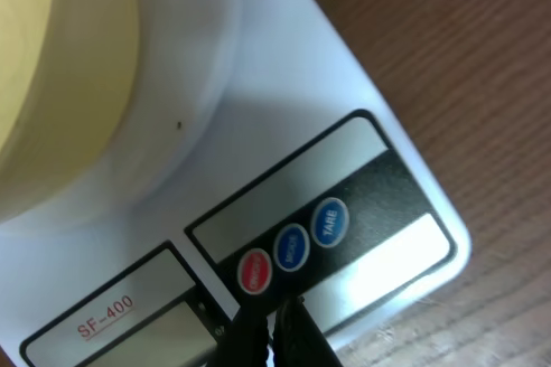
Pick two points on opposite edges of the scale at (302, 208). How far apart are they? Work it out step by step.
Actual span ~ 14.8 cm
Edge pixels: (9, 357), (390, 111)
Apparent span = sqrt((390 - 9)**2 + (357 - 111)**2) = 454 px
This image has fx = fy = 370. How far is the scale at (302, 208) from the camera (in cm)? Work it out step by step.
Distance = focal length * actual span / apparent span = 370 * 14.8 / 454 = 12.1 cm
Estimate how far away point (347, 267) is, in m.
0.11
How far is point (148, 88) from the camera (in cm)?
9.7
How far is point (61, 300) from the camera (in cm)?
11.9
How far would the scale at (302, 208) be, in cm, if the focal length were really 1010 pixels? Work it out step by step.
Distance = focal length * actual span / apparent span = 1010 * 14.8 / 454 = 32.9 cm
